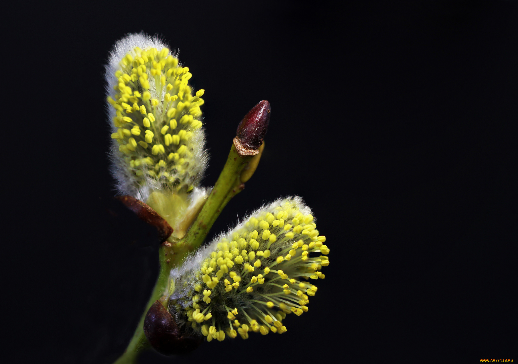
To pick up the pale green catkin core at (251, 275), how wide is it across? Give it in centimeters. 1.6 cm
